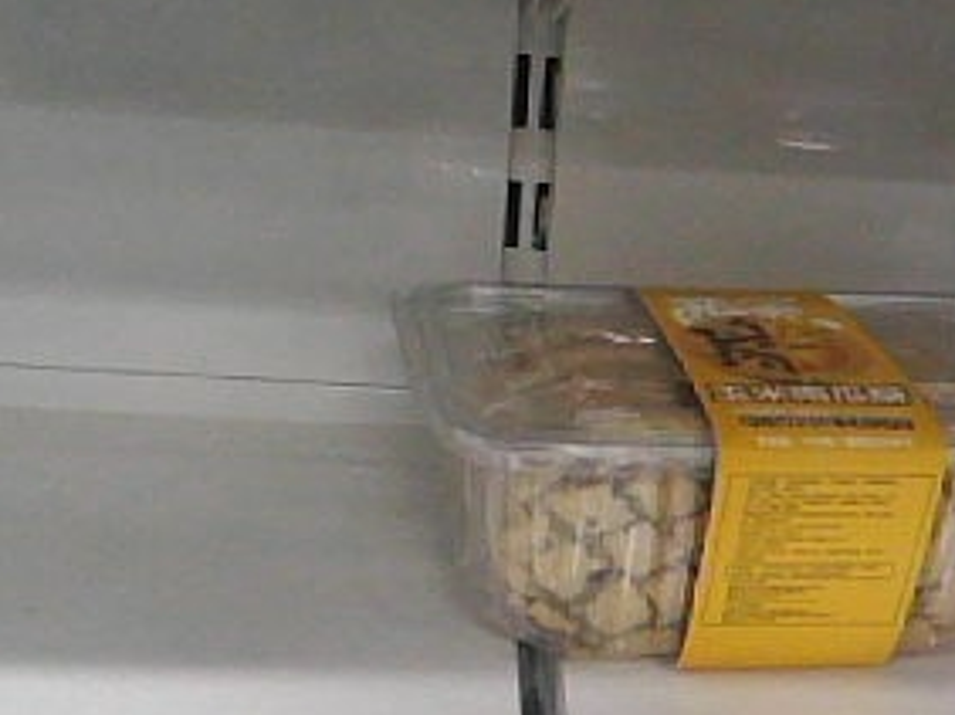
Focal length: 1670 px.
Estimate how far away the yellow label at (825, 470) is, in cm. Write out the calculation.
True size ≈ 7.4 cm
Opposite edges: (714, 482), (947, 458)
Size in the image = √((947 − 714)² + (482 − 458)²) = 234 px
Depth = focal length × true size ÷ size in the image = 1670 × 7.4 ÷ 234 = 52.8 cm
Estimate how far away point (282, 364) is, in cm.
71.4
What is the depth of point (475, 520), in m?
0.523
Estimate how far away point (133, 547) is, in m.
0.598
